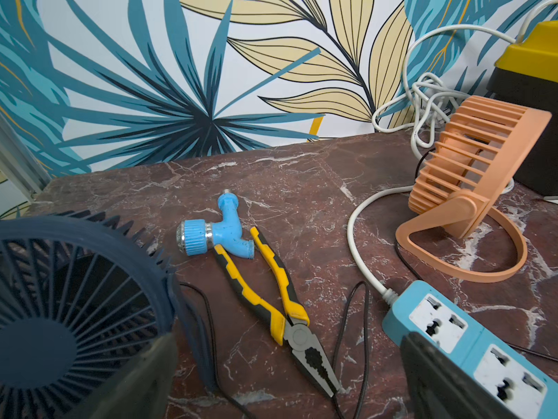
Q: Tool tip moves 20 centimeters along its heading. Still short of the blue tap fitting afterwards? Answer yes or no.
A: no
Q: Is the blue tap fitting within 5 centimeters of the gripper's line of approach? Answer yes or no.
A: no
